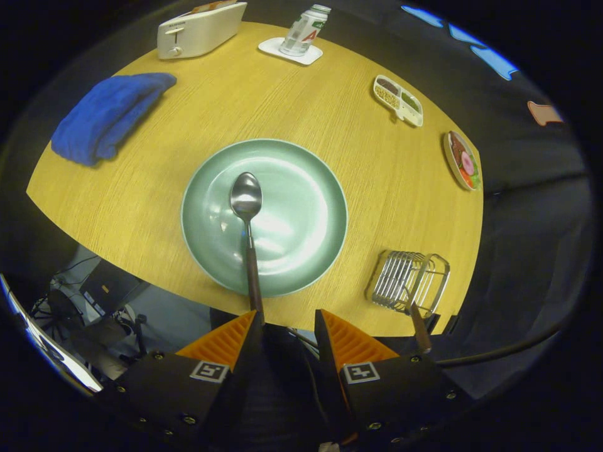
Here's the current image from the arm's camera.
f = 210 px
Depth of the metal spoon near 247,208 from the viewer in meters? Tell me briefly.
Somewhere near 0.227 metres.

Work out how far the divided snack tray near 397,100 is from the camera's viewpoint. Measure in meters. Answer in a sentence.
I'd say 0.360 metres.

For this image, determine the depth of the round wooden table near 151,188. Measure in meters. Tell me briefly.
Approximately 0.199 metres.

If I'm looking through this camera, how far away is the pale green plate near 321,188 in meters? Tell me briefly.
Roughly 0.264 metres from the viewpoint.

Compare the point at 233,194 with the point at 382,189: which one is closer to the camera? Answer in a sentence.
The closer one is the point at 233,194.

